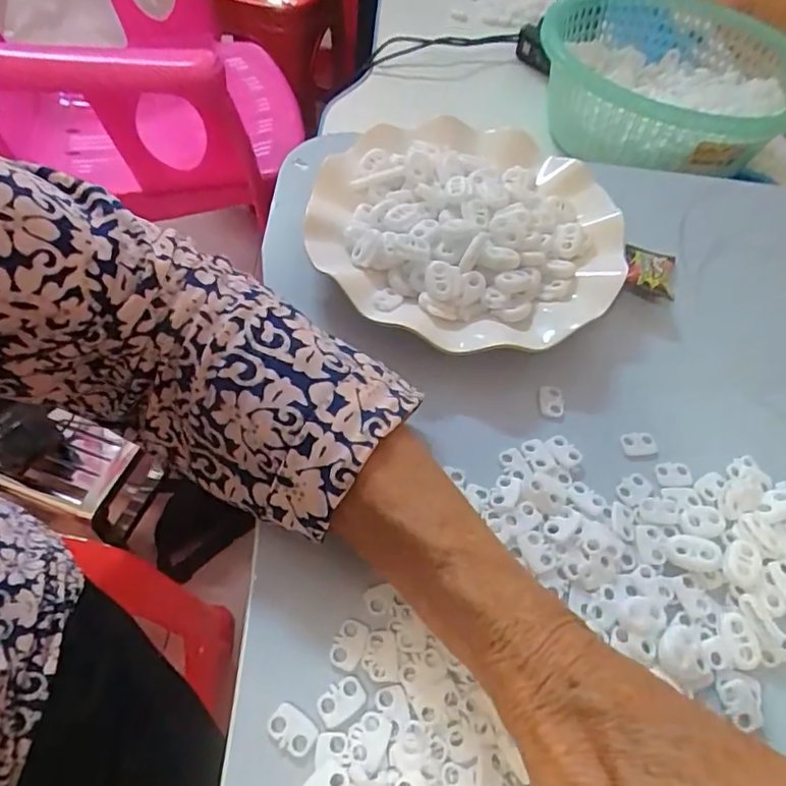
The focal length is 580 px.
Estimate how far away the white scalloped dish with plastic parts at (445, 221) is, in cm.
35.3
